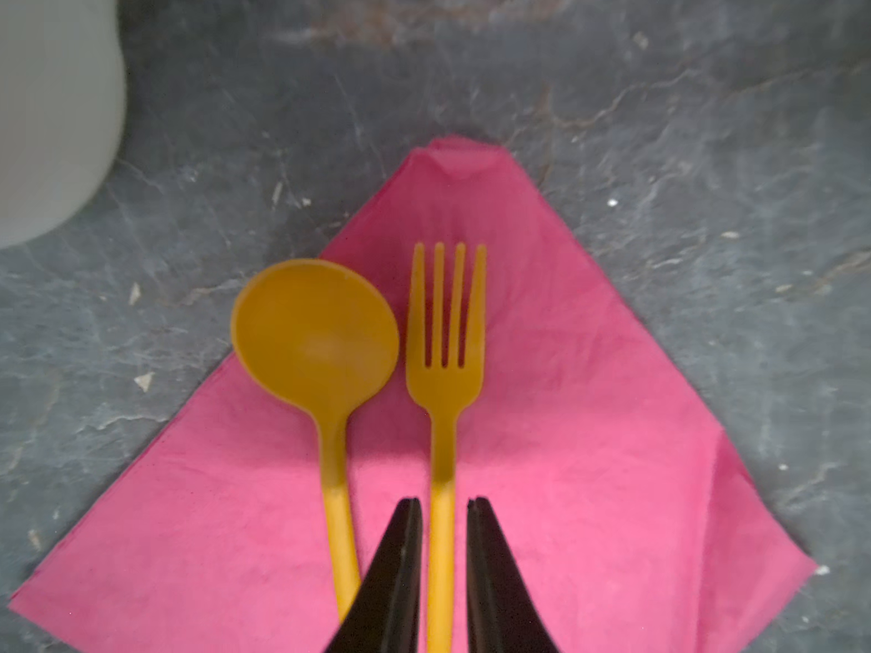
Operator: For someone facing the camera, would it be right to tell them the spoon at pixel (313, 337) is on their left compared to the fork at pixel (444, 379)?
Robot: no
Operator: If the image were rotated 180 degrees in its own plane, which side of the spoon at pixel (313, 337) would the fork at pixel (444, 379) be on, left or right?
Robot: left
